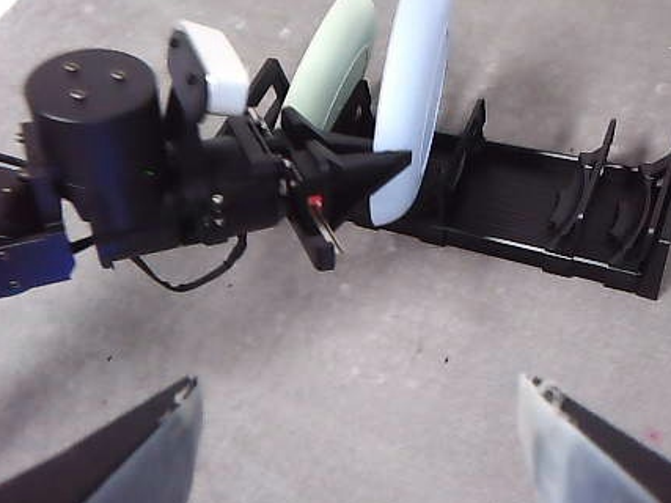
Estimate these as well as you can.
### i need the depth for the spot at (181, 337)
63.3 centimetres.

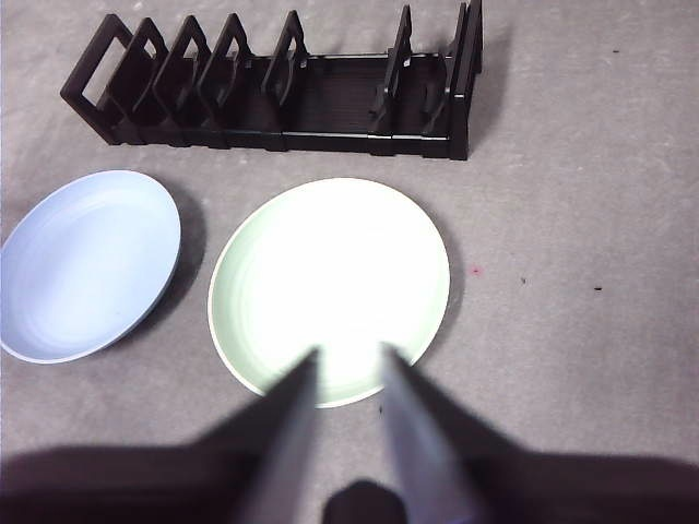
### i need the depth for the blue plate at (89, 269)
48.1 centimetres.

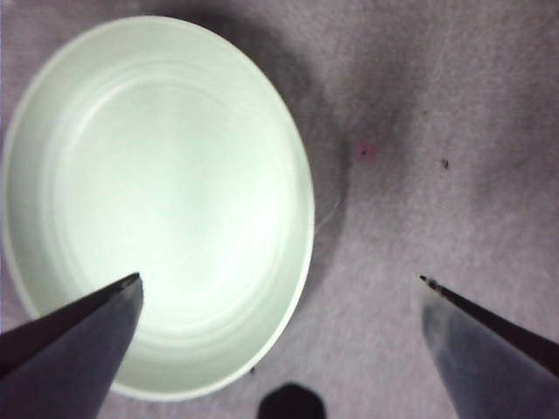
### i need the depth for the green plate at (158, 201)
23.7 centimetres.

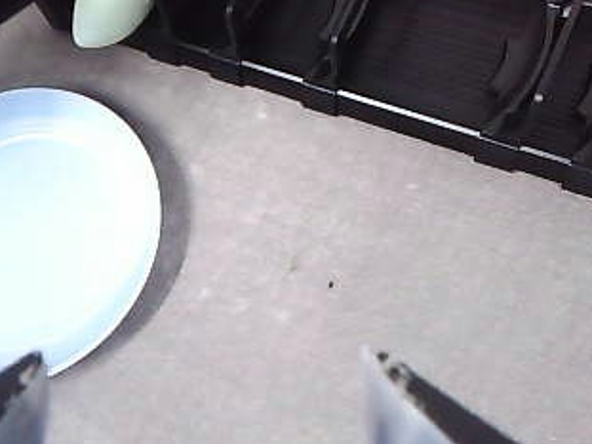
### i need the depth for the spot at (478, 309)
48.7 centimetres.

